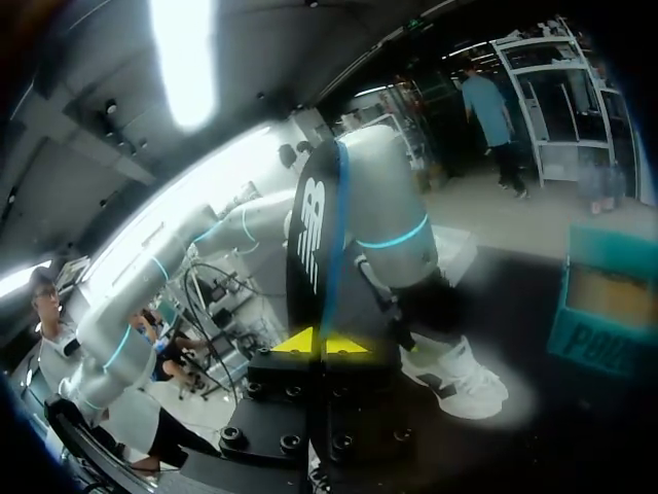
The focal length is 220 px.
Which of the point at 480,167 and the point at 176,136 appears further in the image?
the point at 176,136

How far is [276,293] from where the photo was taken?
1210mm

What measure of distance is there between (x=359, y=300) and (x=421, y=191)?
2.936 metres

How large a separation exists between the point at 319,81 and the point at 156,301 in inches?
184.18

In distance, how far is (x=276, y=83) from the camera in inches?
136.14

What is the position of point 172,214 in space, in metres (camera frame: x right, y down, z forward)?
(-3.097, -0.692, 3.676)

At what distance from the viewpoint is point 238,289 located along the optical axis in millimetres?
3455

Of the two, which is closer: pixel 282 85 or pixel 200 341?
pixel 200 341

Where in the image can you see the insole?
[314, 233]

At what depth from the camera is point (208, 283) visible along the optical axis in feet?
11.196

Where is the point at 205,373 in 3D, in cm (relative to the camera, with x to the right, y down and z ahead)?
(-107.8, 114.8, 154.6)

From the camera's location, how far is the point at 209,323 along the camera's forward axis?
183.9 cm

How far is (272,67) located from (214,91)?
1.102 metres

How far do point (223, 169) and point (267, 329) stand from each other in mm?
3423

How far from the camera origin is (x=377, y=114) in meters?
3.759

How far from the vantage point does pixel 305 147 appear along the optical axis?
4546mm

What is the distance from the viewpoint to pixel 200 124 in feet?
11.063

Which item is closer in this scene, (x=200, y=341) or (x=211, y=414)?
(x=211, y=414)
